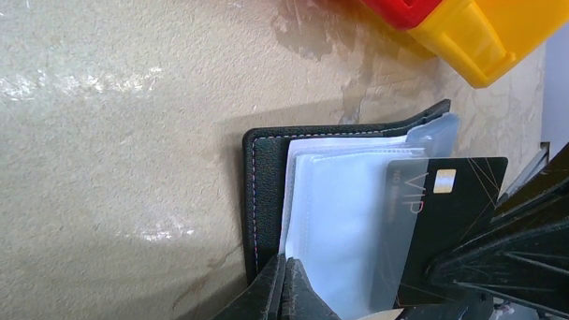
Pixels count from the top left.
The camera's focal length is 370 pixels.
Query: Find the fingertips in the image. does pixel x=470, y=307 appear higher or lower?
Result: Pixel x=470, y=307 is lower in the image.
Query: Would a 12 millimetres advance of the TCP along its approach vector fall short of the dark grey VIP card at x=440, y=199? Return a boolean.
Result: true
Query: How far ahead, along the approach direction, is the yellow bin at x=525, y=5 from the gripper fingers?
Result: The yellow bin at x=525, y=5: 0.167 metres.
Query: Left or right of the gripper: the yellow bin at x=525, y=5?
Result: Looks like right.
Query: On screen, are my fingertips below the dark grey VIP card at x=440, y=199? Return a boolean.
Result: True.
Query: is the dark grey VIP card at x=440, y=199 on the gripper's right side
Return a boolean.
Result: true
